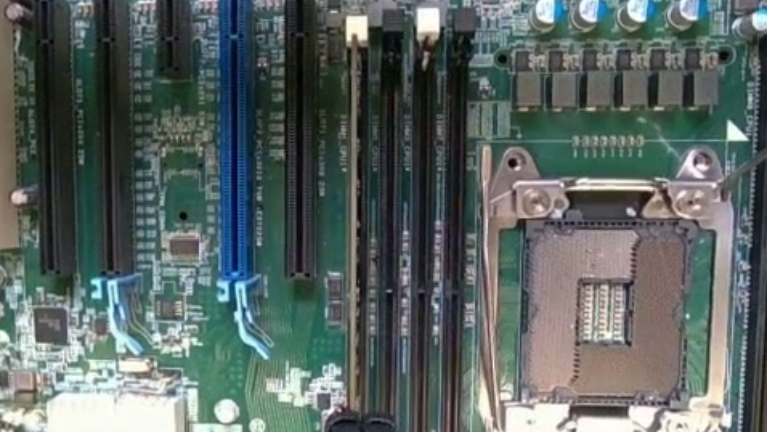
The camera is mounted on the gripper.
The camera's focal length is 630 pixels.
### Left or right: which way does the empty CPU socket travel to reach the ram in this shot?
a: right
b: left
b: left

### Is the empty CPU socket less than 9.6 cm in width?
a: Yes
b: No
a: Yes

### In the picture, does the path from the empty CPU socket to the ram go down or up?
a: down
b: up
b: up

